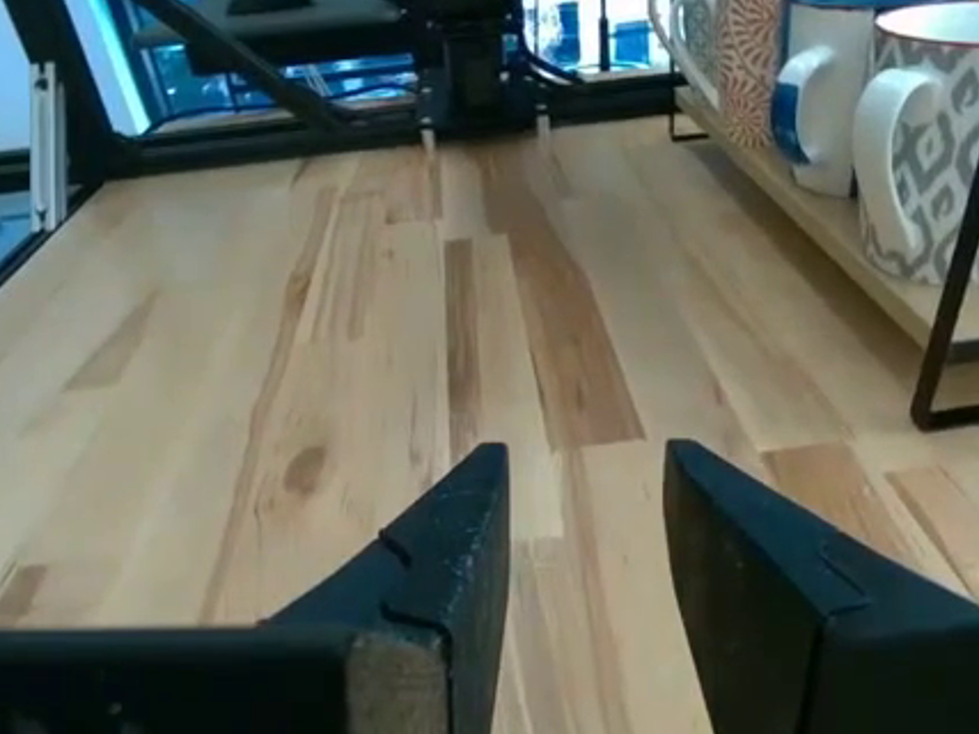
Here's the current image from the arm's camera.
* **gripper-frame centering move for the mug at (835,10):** 14.0 cm to the right; 8.1 cm up
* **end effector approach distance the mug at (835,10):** 29.3 cm
